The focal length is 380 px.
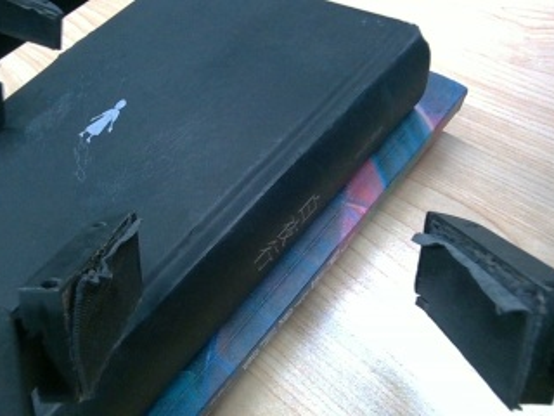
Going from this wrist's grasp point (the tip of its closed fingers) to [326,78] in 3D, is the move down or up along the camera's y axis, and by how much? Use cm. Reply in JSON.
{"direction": "up", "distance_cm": 5.4}

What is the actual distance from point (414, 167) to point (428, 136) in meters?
0.029

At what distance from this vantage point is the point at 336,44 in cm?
14.9

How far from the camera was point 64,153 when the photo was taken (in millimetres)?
136

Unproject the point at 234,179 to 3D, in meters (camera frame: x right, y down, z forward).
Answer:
(-0.014, -0.009, 0.124)

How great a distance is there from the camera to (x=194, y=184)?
125 mm

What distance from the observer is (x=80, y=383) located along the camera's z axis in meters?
0.061

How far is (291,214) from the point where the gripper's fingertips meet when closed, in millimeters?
21

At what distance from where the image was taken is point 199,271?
0.113 metres

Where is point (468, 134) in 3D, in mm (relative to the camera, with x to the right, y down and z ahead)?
(98, -38, 202)

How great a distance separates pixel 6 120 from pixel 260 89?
0.116 metres

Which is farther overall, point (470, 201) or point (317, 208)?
point (470, 201)

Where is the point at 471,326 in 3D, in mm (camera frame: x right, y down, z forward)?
(36, 22, 72)

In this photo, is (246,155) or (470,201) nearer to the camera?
(246,155)

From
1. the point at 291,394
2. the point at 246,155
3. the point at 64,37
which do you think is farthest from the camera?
the point at 64,37

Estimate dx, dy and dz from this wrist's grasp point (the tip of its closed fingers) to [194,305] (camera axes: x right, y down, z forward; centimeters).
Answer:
(-2.5, 2.4, 0.3)

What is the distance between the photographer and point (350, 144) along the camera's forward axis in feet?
0.463

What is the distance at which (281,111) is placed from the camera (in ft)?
0.445

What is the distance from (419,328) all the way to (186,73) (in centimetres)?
14.1

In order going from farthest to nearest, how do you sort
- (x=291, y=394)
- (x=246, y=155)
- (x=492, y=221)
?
(x=492, y=221)
(x=291, y=394)
(x=246, y=155)

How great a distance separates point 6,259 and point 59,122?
0.071 meters

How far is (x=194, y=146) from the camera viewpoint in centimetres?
13.4

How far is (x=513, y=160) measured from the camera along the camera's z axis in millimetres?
189

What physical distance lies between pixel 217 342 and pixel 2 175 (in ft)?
0.337

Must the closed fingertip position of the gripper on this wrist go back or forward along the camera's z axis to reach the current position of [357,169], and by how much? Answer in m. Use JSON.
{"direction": "forward", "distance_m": 0.044}

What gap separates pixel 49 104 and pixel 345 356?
167 millimetres

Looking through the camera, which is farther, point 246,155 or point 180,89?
point 180,89
